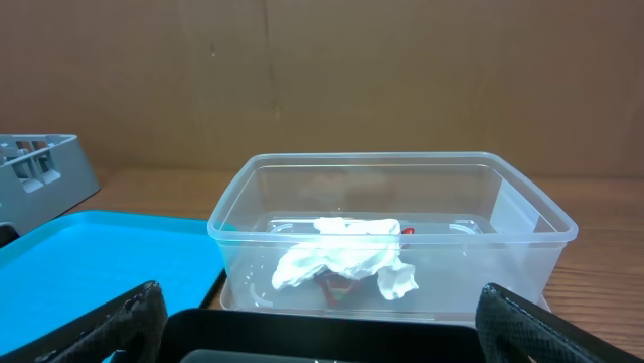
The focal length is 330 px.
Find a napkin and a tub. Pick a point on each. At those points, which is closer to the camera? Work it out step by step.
Napkin: pixel (346, 256), depth: about 28.0 cm
Tub: pixel (391, 160), depth: about 42.6 cm
Depths: 28.0 < 42.6
Closer: napkin
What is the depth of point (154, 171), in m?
0.681
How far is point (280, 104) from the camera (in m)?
0.599
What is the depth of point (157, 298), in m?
0.091
